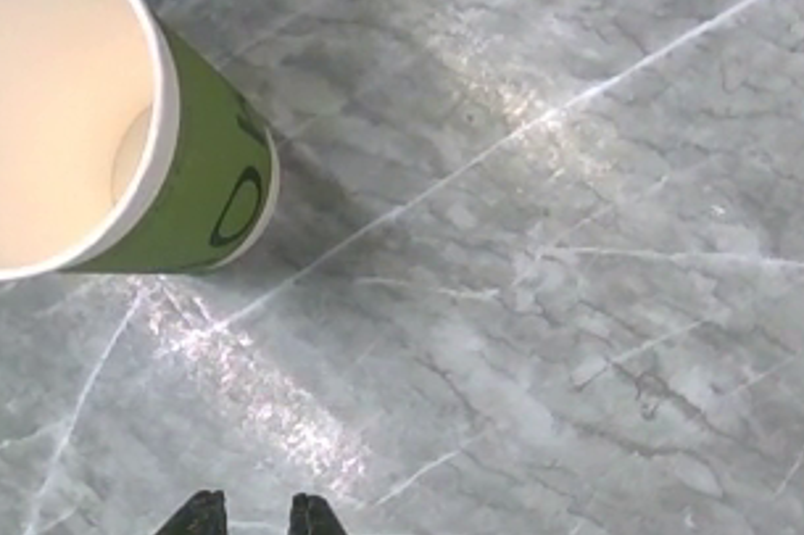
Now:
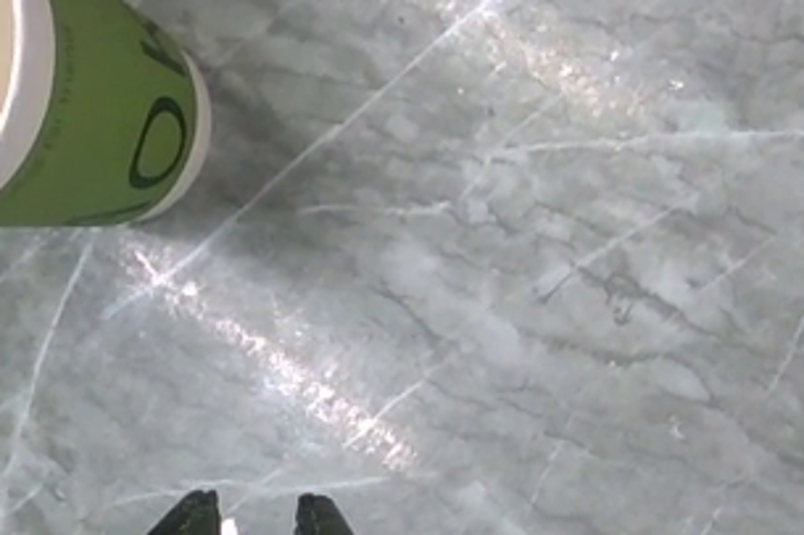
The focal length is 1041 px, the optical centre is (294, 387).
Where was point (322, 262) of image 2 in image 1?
[373, 330]
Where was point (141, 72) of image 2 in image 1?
[235, 144]
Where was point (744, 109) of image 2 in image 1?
[777, 239]
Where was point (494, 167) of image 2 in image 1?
[544, 263]
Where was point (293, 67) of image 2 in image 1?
[364, 147]
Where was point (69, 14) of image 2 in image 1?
[192, 93]
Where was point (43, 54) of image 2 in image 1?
[172, 131]
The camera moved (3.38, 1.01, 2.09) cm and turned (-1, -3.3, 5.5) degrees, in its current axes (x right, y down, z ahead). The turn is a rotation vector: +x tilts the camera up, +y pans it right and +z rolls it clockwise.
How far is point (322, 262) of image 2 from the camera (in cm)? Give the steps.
Same point in image 1: (373, 330)
Lens distortion: small
Without the rotation = (373, 330) rotated by (1, 3.3, -5.5) degrees = (427, 301)
Parallax in x = 427 - 322 = 105 px
Pixels from centre = 427 - 294 = 133 px
Depth = (focal length × move right - pixels from centre × move ahead) / parallax = (1041 × 3.38 - 133 × 2.09) / 105 = (3518.58 - 277.97) / 105 = 3240.61 / 105 = 30.9 cm
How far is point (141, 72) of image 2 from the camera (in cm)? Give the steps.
Same point in image 1: (235, 144)
Lens distortion: small
Without the rotation = (235, 144) rotated by (1, 3.3, -5.5) degrees = (271, 129)
Parallax in x = 271 - 141 = 130 px
Pixels from centre = 271 - 294 = -23 px
Depth = (focal length × move right - pixels from centre × move ahead) / parallax = (1041 × 3.38 - (-23) × 2.09) / 130 = (3518.58 - (-48.07)) / 130 = 3566.65 / 130 = 27.4 cm
